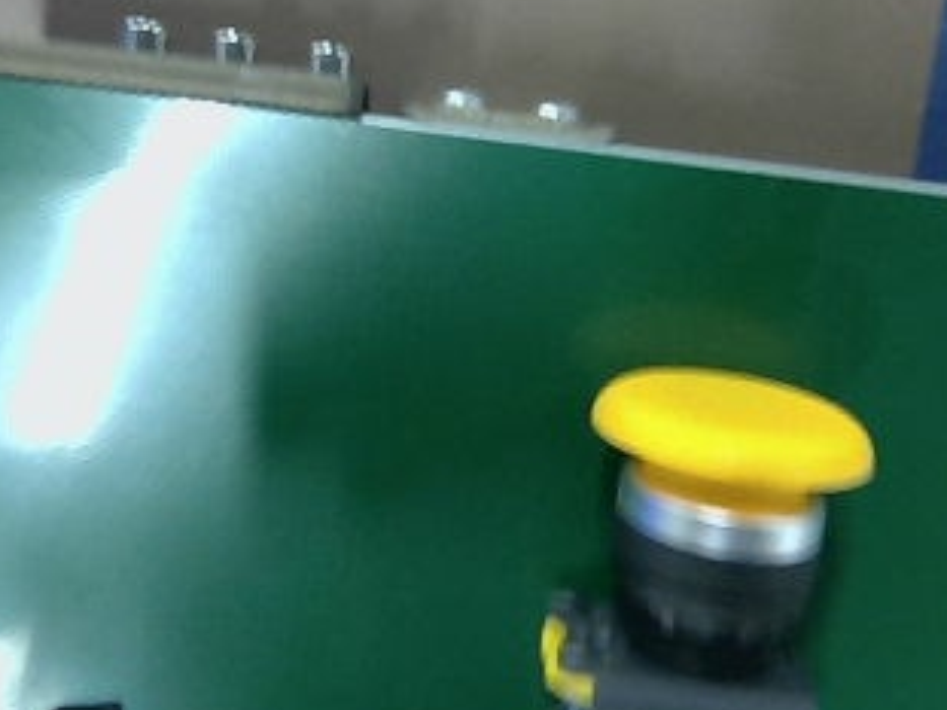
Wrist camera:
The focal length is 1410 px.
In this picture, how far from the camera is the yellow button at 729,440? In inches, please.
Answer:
I'd say 8.3 in.
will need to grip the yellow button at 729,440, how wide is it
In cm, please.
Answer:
Maybe 2.1 cm.
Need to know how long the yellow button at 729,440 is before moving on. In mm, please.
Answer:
About 44 mm.
